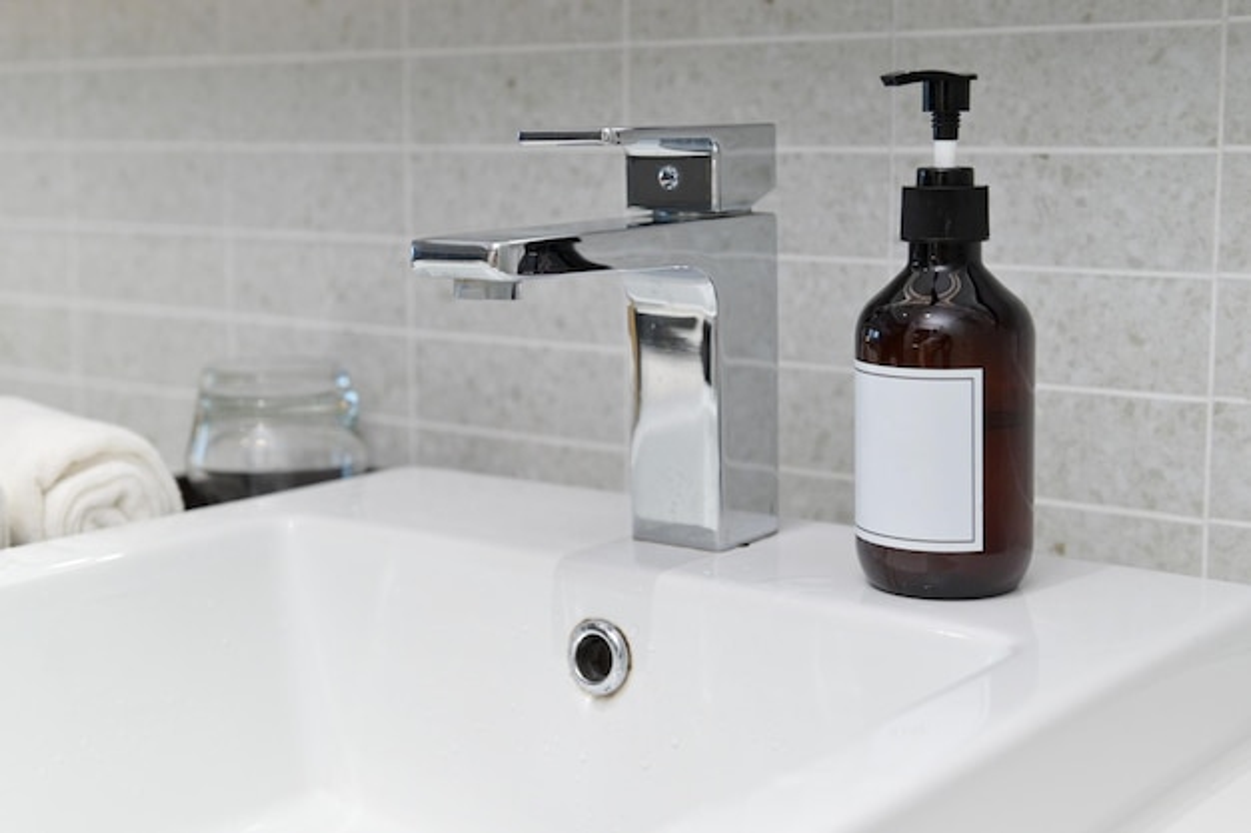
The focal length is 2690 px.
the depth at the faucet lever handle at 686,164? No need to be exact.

Looking through the camera, the faucet lever handle at 686,164 is about 1.09 metres away.

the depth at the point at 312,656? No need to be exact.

Looking through the camera, the point at 312,656 is about 1.16 metres away.

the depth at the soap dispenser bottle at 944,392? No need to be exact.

Looking through the camera, the soap dispenser bottle at 944,392 is about 1.00 metres away.

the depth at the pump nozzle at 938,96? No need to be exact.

Looking through the camera, the pump nozzle at 938,96 is about 1.01 metres away.

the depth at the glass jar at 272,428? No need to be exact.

Looking through the camera, the glass jar at 272,428 is about 1.30 metres away.

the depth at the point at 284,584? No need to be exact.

Looking through the camera, the point at 284,584 is about 1.17 metres away.

